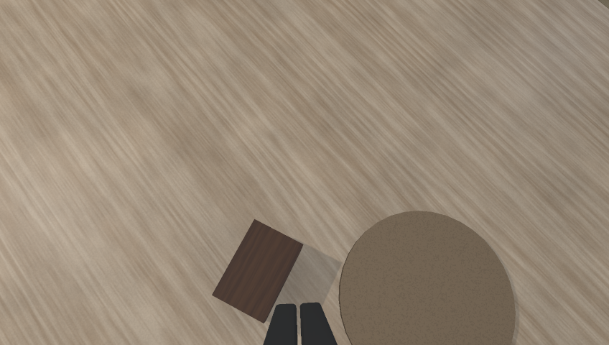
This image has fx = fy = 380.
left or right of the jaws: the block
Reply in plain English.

That's left.

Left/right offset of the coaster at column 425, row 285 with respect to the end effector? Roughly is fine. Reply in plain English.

7 centimetres right, more or less.

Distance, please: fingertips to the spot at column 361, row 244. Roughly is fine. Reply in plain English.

My estimate: 9 centimetres.

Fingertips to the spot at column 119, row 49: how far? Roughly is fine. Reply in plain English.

That's about 21 centimetres.

